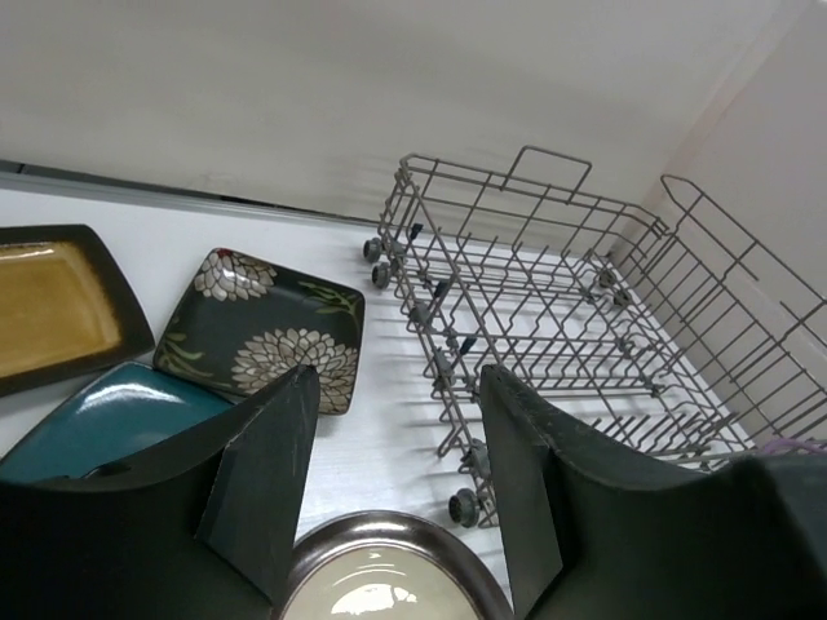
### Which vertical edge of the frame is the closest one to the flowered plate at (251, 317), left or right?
left

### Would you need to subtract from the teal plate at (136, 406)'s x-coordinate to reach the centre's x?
no

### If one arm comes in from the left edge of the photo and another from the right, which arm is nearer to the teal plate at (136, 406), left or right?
left

